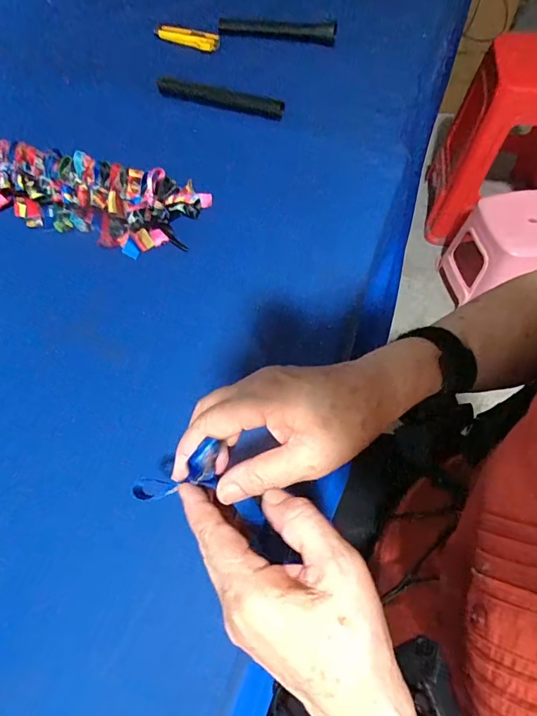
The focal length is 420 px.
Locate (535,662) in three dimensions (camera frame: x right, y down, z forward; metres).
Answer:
(0.125, 0.142, 0.196)

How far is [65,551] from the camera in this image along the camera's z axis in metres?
0.463

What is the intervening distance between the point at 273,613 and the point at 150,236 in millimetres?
453

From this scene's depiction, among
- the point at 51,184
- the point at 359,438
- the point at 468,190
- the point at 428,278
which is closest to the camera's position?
the point at 359,438

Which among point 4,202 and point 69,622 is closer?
point 69,622

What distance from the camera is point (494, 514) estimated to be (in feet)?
0.819

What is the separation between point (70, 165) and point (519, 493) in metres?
0.635

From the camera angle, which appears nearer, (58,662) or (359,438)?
(359,438)

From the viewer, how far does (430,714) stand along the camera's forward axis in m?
0.243

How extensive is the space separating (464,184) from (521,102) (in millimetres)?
502

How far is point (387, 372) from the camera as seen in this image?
0.279 meters

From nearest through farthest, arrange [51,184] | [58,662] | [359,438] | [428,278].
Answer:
[359,438], [58,662], [51,184], [428,278]

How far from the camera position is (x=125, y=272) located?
0.540m

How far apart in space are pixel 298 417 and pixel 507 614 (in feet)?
0.484

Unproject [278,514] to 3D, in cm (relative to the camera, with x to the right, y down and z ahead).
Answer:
(0.6, 9.3, 24.9)

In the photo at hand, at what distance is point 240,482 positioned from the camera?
26.7cm

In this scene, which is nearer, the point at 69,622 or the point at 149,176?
the point at 69,622

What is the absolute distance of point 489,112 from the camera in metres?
1.350

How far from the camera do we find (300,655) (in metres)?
0.206

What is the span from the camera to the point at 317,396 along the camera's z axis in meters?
0.260

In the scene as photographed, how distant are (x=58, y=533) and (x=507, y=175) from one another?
1898 mm

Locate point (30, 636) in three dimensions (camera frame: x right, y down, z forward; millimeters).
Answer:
(-226, 265, 401)

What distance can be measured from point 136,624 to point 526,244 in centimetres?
121.3
